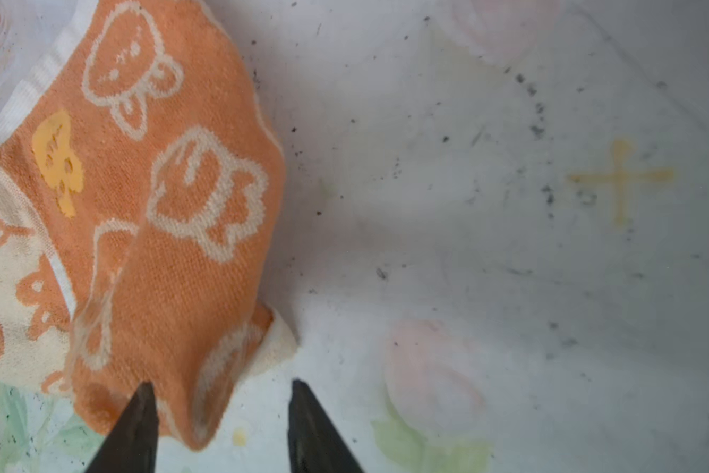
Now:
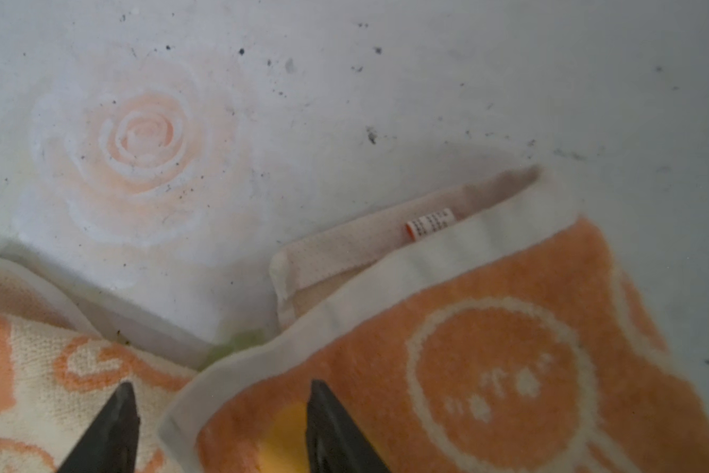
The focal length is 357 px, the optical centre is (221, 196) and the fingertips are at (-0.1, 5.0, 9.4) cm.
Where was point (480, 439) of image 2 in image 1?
[113, 89]
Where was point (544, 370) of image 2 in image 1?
[140, 37]
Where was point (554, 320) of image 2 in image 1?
[132, 2]
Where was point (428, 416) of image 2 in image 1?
[89, 92]
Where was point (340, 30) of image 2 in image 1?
out of view
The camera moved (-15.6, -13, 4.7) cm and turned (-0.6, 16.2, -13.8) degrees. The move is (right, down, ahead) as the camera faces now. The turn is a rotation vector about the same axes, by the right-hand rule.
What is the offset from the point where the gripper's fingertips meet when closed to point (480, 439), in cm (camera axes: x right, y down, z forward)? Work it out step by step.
Same point in image 1: (113, 89)
Lens distortion: small
With the camera's turn undone = (113, 89) rotated by (0.6, -16.2, 13.8) degrees = (25, 32)
Disparity in x = 25 - 480 = -455 px
Pixels from centre = 25 - 221 = -196 px
Depth = (focal length * move right - pixels from centre * move ahead) / disparity = (357 * (-15.6) - (-196) * 4.7) / (-455) = (-5569.2 - (-921.2)) / (-455) = -4648 / (-455) = 10.2 cm
Right of the camera: about 7.5 cm
Down from the camera: about 6.5 cm
From the fingertips = (right, down, depth) - fingertips = (7.5, 6.5, 10.2) - (-0.1, 5.0, 9.4) = (7.6, 1.5, 0.8) cm
Is that point where the fingertips would close? no
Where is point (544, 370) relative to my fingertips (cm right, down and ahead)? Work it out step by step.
Same point in image 1: (140, 37)
Lens distortion: small
With the camera's turn undone = (140, 37) rotated by (0.6, -16.2, 13.8) degrees = (71, -12)
Disparity in x = 71 - 544 = -473 px
Pixels from centre = 71 - 221 = -150 px
Depth = (focal length * move right - pixels from centre * move ahead) / disparity = (357 * (-15.6) - (-150) * 4.7) / (-473) = (-5569.2 - (-705)) / (-473) = -4864.2 / (-473) = 10.3 cm
Right of the camera: about 9.4 cm
Down from the camera: about 4.7 cm
From the fingertips = (right, down, depth) - fingertips = (9.4, 4.7, 10.3) - (-0.1, 5.0, 9.4) = (9.5, -0.3, 0.9) cm
Is that point where the fingertips would close? no
